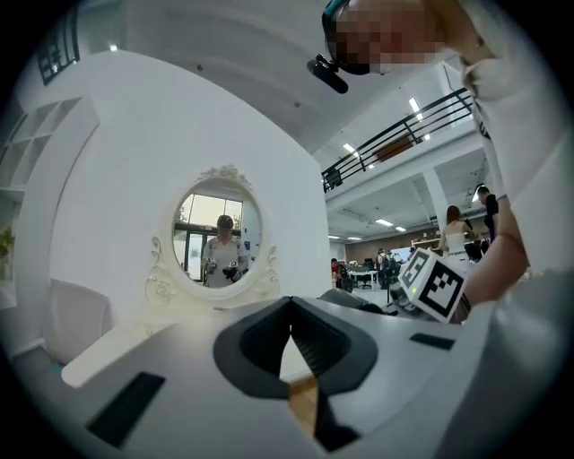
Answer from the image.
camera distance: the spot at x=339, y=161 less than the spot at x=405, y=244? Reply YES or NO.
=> YES
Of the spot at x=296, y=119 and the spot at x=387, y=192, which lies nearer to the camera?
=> spot at x=387, y=192
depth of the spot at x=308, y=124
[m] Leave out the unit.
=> 2.8
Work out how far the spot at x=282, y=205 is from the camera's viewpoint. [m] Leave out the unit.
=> 0.8
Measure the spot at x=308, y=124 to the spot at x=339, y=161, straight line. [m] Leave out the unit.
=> 1.3
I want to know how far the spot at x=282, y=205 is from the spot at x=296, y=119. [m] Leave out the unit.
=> 3.2
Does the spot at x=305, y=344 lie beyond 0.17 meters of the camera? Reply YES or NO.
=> NO
